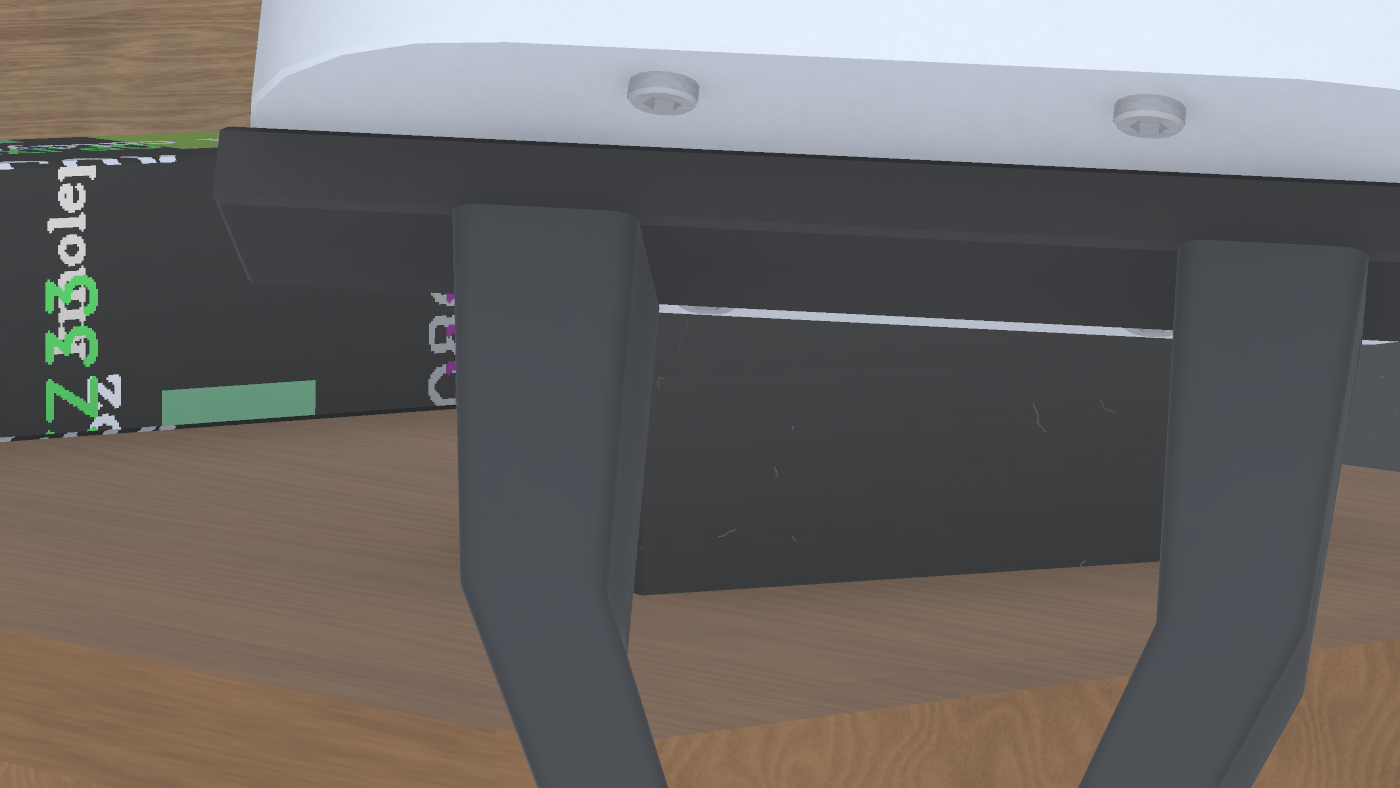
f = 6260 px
Query: Estimate how far from the lens the point at [673, 592] is. [inches] No need to be exact. Say it as you would aloud.
Result: Thirty-one inches
Query: How far off is the point at [1227, 9] from whoever took this picture, in inches? No need to be exact. Say it as you would aloud.
Result: Seventeen inches
Query: Camera-wise, the point at [364, 486] or the point at [397, 64], which is closer?
Result: The point at [397, 64]
Query: What's the distance between the point at [777, 427] and the point at [397, 64], in inches? No need to be exact. Say it as you would aloud.
Result: Fourteen inches
Query: is the camera less than 20 inches away from the point at [68, 293]
Result: No
Query: What's the as-the-crow-flies distance from the point at [364, 486] to the point at [541, 668], in inches? No need to be exact. Say it as you would aloud.
Result: Eighteen inches
Query: Next: the point at [541, 668] or the point at [777, 427], which is closer to the camera?
Result: The point at [541, 668]
